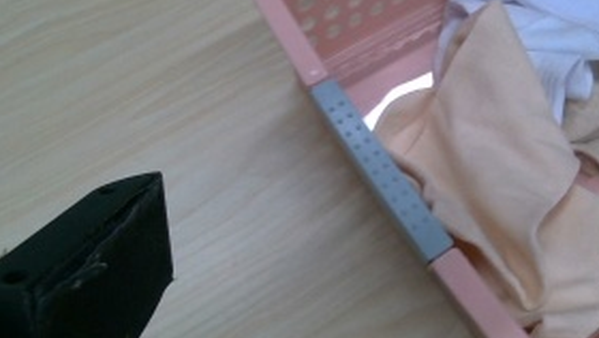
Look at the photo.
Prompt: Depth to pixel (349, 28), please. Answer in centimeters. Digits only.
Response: 26

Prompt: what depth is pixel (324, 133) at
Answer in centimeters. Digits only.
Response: 26

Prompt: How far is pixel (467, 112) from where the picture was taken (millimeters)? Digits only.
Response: 222

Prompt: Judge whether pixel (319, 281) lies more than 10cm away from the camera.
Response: Yes

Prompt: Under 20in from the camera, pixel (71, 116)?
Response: Yes

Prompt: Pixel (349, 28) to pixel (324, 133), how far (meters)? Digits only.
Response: 0.06

